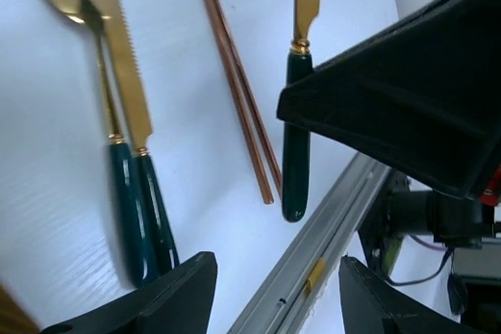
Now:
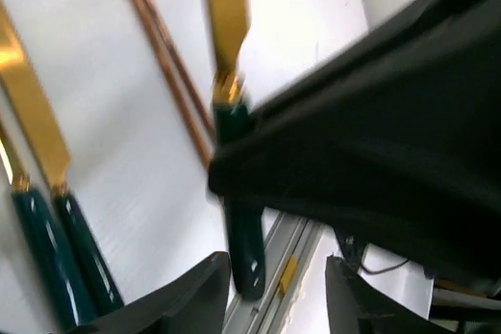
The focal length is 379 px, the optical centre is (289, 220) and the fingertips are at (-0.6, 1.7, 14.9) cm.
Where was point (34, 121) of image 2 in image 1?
[130, 97]
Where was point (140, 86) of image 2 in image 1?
[209, 82]
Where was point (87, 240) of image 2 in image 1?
[156, 195]
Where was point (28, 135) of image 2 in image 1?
[125, 106]
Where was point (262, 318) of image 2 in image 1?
[288, 308]
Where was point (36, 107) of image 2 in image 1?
[134, 85]
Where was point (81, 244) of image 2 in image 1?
[150, 197]
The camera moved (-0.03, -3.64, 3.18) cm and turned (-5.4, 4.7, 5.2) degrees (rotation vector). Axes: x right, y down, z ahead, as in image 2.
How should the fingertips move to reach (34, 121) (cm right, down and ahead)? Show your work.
In image 1: (130, 97)
Lens distortion: small
With the camera's turn undone = (130, 97) rotated by (5.4, -4.7, -5.2) degrees = (72, 68)
Shift in y = 68 - 121 = -53 px
Pixels from centre = 68 - 220 = -152 px
Depth = (focal length × move down - pixels from centre × move ahead) / shift = (379 × (-3.64) - (-152) × 3.18) / (-53) = (-1379.56 - (-483.36)) / (-53) = -896.2 / (-53) = 16.9 cm
Right of the camera ≈ -11.6 cm
Down from the camera ≈ -4.4 cm
Offset = (right, down, depth) - fingertips = (-11.6, -4.4, 16.9) - (-0.6, 1.7, 14.9) = (-11.0, -6.1, 2.0) cm
If I closed now, would that point be between the fingertips? no
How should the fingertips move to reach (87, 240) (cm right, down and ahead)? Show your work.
In image 1: (156, 195)
Lens distortion: small
With the camera's turn undone = (156, 195) rotated by (5.4, -4.7, -5.2) degrees = (115, 172)
Shift in y = 172 - 240 = -68 px
Pixels from centre = 172 - 220 = -48 px
Depth = (focal length × move down - pixels from centre × move ahead) / shift = (379 × (-3.64) - (-48) × 3.18) / (-68) = (-1379.56 - (-152.64)) / (-68) = -1226.92 / (-68) = 18.0 cm
Right of the camera = (x - centre x) × depth / focal length = (87 - 289) × 18.0 / 379 = -9.6 cm
Down from the camera = (y - centre y) × depth / focal length = (240 - 220) × 18.0 / 379 = 0.9 cm
Offset = (right, down, depth) - fingertips = (-9.6, 0.9, 18.0) - (-0.6, 1.7, 14.9) = (-9.0, -0.8, 3.1) cm
If I closed now, would that point be between the fingertips? no
